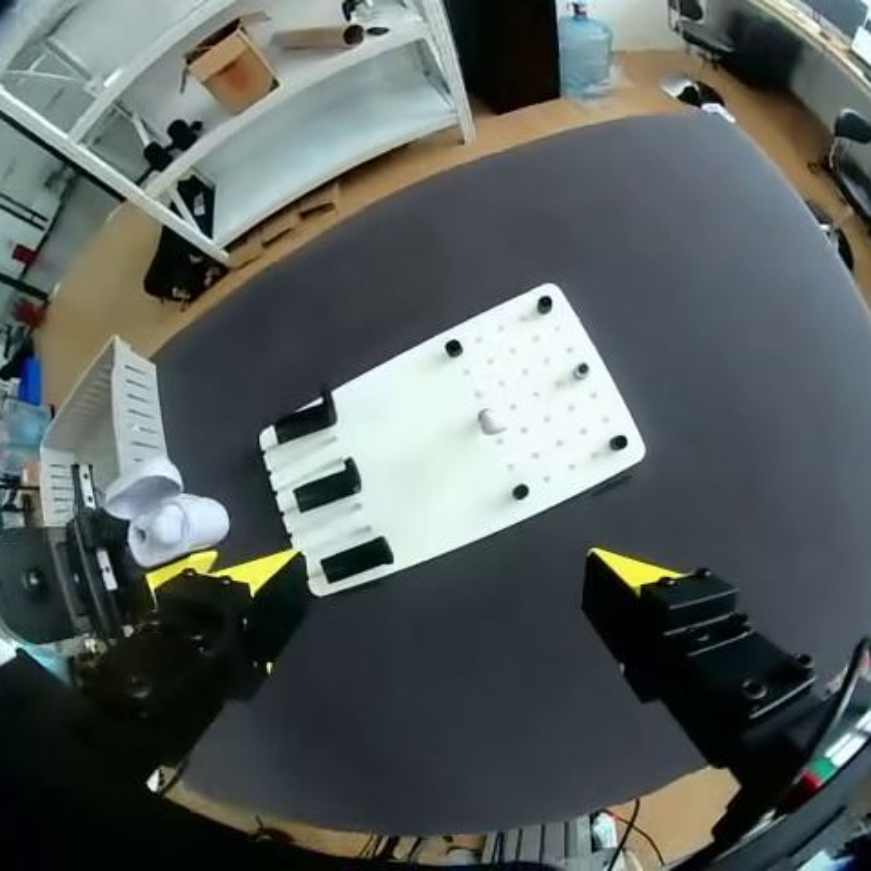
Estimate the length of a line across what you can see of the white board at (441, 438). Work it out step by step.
Real span ≈ 16.1 cm
Endpoints: (401, 353), (487, 535)
Apparent span = √((487 - 401)² + (535 - 353)²) = 201 px
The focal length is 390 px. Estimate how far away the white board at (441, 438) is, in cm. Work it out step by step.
Distance from the camera = focal length · real span / apparent span = 390 · 16.1 / 201 = 31.2 cm
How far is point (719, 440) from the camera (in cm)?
25.8
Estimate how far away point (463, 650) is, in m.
0.27
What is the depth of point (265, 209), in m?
1.17
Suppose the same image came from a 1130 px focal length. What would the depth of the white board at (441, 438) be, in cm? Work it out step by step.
Distance from the camera = focal length · real span / apparent span = 1130 · 16.1 / 201 = 90.5 cm
